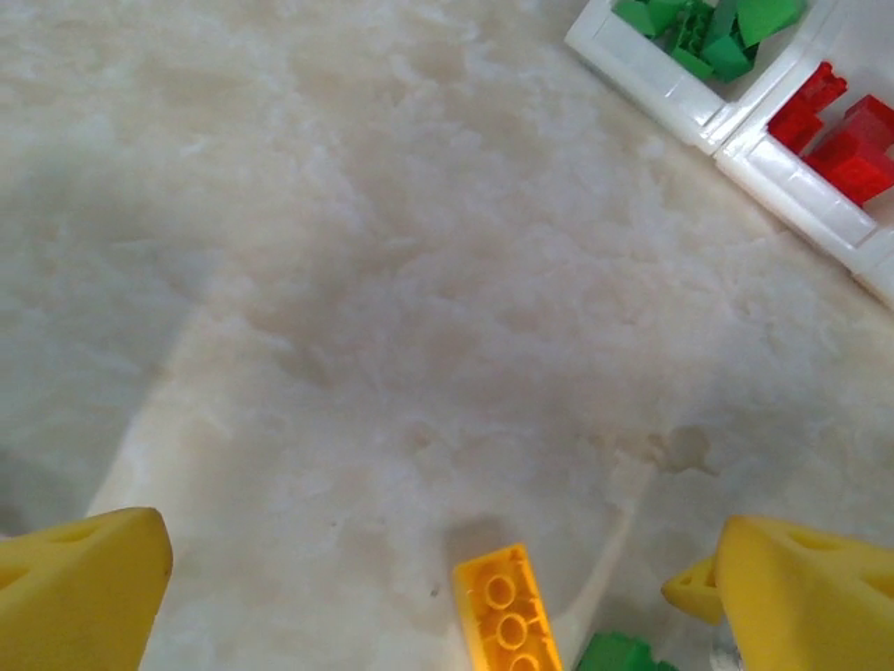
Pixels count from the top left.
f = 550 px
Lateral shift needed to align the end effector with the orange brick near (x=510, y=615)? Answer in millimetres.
29 mm to the right

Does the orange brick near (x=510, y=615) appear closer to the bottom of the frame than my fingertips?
yes

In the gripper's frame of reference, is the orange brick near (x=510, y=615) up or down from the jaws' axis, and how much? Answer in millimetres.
132 mm down

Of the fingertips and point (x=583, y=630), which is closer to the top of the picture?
the fingertips

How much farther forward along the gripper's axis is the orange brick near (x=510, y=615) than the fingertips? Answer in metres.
0.086 m

